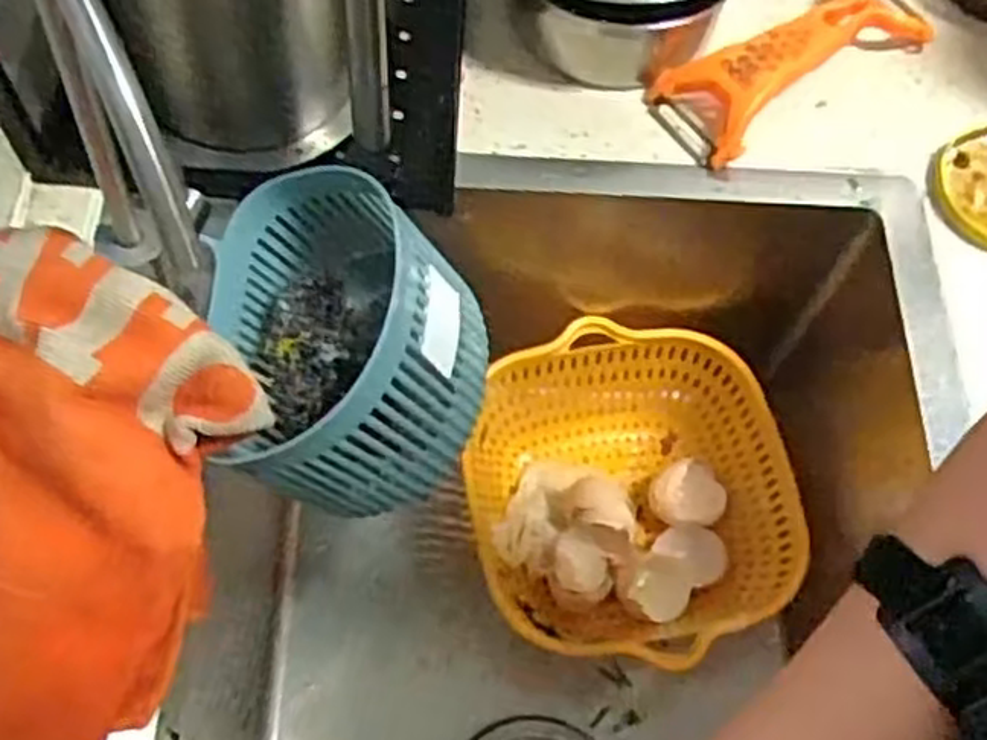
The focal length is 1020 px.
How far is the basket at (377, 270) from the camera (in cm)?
52.1
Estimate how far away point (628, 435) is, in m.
0.613
